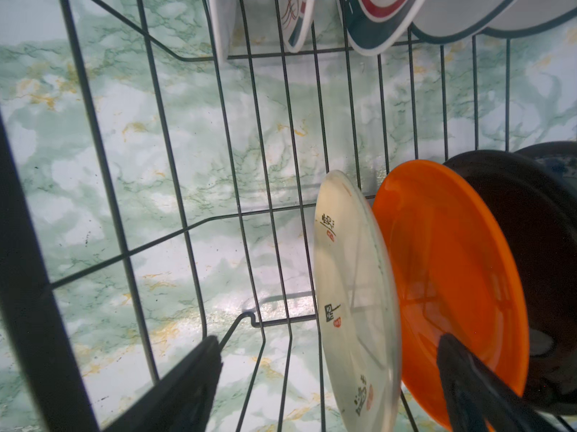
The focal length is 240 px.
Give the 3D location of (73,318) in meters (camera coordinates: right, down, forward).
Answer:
(-0.204, 0.092, 0.268)

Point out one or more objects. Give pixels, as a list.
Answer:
- cream plate (352, 280)
- orange plate (449, 261)
- black plate (554, 261)

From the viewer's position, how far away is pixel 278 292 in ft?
0.818

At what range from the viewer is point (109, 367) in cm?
27.4

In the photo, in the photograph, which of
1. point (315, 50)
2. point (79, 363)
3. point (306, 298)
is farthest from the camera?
point (79, 363)

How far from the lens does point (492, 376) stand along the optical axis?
2.45 inches

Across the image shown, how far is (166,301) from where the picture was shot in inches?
10.20

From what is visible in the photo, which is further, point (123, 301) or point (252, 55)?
point (123, 301)

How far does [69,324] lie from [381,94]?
0.363 meters

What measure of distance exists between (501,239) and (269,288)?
0.654 feet

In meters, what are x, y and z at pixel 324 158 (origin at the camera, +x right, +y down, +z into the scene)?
(0.036, -0.051, 0.226)

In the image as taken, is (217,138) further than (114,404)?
No

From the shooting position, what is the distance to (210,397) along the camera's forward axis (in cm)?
9.8

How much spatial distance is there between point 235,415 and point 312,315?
0.133 m

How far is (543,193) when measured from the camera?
0.360 ft

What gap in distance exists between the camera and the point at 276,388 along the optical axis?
0.265 m

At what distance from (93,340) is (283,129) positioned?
0.269 metres

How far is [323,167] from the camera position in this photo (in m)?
0.227
